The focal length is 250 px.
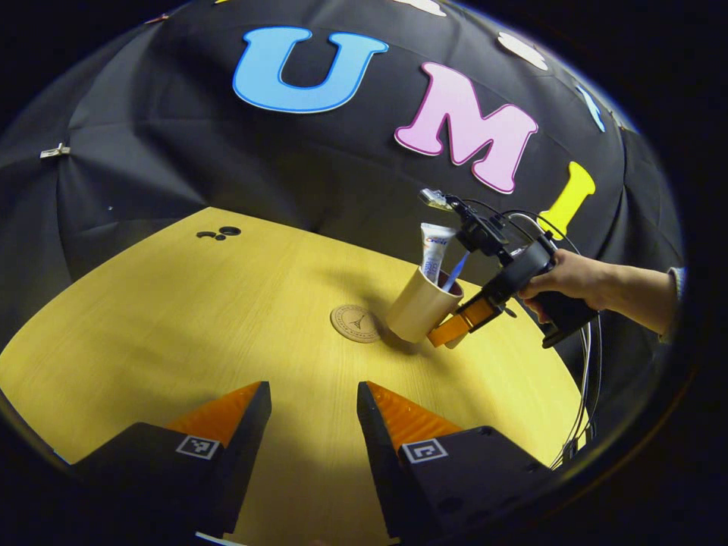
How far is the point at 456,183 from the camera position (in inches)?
21.66

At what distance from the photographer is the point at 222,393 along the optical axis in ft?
0.62

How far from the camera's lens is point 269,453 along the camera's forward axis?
15.2 centimetres

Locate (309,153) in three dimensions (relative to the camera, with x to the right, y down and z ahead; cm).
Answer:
(-11.4, -31.6, 48.9)

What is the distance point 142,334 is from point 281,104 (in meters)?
0.55

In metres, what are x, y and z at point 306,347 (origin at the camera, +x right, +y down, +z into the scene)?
(-0.073, 0.113, 0.301)

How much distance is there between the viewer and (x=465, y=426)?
0.833 ft

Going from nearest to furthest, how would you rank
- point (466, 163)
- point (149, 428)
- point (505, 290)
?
point (149, 428) < point (505, 290) < point (466, 163)

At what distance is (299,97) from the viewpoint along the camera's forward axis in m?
0.38

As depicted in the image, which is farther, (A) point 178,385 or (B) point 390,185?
(B) point 390,185

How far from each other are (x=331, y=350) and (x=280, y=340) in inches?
2.79

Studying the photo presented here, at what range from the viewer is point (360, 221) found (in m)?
0.63

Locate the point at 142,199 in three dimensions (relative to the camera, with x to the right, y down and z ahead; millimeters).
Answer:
(-568, -234, 411)

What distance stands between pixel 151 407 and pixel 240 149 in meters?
0.60

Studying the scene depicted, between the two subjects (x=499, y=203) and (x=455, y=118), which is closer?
(x=455, y=118)

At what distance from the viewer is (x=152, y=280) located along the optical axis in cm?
27.0

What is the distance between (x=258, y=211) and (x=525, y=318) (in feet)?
3.12

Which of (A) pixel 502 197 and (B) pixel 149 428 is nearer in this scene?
(B) pixel 149 428

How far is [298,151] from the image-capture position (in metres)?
0.48

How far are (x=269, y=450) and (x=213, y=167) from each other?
657 mm

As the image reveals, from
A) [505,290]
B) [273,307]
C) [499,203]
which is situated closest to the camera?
[505,290]

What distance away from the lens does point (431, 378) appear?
329mm

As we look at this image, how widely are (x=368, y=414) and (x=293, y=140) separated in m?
0.57
